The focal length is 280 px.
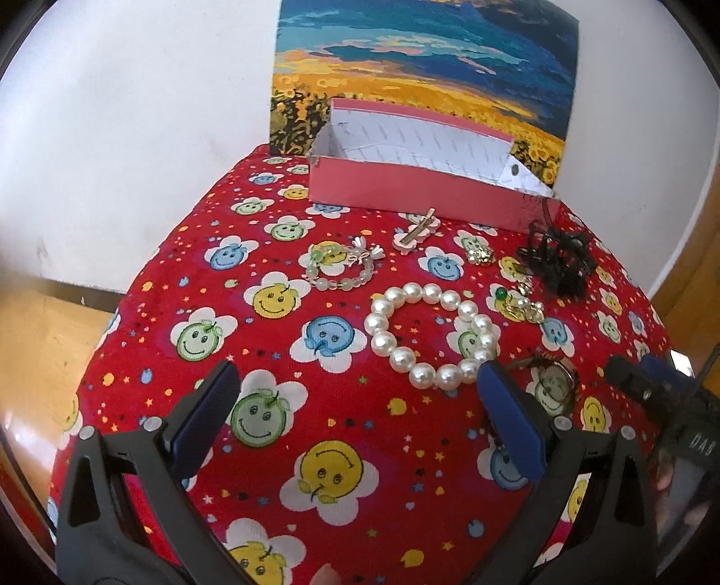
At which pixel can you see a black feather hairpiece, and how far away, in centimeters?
(558,261), 19.9 centimeters

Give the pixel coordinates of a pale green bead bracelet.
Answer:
(341, 267)

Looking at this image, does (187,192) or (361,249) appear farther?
(187,192)

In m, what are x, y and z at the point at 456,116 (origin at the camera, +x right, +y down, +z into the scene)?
(0.141, -0.238, 0.313)

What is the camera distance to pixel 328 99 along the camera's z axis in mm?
322

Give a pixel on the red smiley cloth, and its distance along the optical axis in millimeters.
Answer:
[314,405], 118 millimeters

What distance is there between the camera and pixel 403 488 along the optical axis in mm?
92

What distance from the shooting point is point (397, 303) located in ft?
0.539

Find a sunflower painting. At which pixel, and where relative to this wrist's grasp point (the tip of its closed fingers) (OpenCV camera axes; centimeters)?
(423, 67), offset (9.5, -34.4, 15.8)

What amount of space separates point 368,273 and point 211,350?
0.359 feet

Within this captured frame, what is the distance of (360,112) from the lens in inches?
12.57

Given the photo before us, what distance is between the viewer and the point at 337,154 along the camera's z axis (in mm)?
365

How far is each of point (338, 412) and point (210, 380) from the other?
59mm

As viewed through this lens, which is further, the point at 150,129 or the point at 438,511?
the point at 150,129

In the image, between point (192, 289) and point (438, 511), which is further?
point (192, 289)

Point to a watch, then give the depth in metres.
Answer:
[551,383], 0.131 metres

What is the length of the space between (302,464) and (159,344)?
0.104 metres

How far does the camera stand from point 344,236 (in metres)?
0.218

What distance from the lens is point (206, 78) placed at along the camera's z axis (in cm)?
31.6

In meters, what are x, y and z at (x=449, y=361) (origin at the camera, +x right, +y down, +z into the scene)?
(0.051, 0.040, 0.141)

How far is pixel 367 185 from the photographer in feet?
0.777

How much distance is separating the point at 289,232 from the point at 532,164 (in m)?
0.417

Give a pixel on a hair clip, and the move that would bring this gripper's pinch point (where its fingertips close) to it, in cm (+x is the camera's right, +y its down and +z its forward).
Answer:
(416,231), offset (4.9, -8.0, 8.8)
